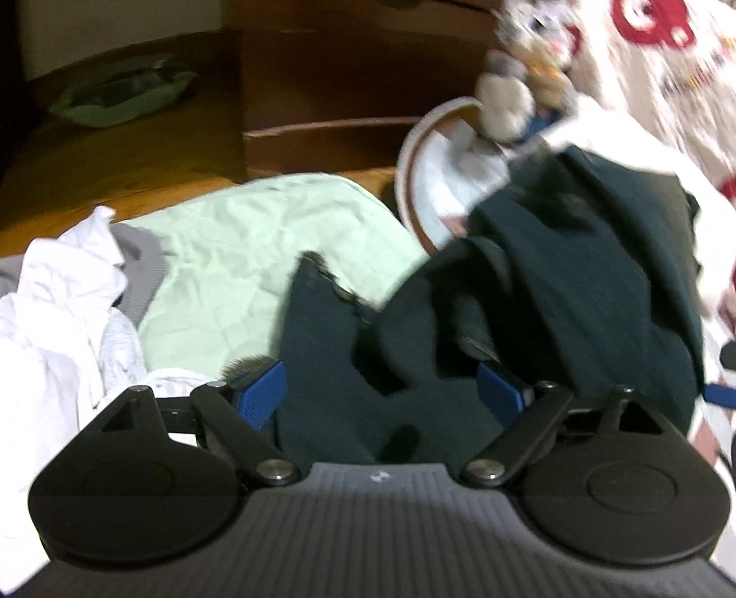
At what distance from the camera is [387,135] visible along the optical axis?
446 mm

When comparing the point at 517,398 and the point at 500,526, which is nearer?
the point at 500,526

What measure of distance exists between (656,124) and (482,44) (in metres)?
0.437

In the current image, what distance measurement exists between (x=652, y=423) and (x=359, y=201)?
31.5 cm

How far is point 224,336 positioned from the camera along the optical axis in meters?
0.259

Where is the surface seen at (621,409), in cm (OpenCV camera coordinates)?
(7.0, 3.1, 7.9)

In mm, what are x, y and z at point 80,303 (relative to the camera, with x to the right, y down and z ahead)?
(-249, 6, 238)

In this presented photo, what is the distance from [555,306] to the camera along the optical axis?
0.178 meters

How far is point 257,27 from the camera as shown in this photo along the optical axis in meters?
0.280

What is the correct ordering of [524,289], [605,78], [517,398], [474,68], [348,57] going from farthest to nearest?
[605,78], [474,68], [348,57], [524,289], [517,398]

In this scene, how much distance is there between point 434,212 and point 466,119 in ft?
0.546

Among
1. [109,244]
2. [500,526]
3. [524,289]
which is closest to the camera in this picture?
[500,526]

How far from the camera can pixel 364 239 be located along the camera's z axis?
1.076 ft

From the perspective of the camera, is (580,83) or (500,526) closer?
(500,526)

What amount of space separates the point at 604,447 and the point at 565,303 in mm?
132

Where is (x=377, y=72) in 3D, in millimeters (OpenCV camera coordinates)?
(9, -271, 373)

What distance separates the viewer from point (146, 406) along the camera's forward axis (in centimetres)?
8.3

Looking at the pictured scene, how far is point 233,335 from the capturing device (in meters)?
0.261

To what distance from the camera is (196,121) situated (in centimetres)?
49.2

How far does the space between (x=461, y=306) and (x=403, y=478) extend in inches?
6.31

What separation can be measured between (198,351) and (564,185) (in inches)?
11.12

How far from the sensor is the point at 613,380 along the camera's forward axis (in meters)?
0.155
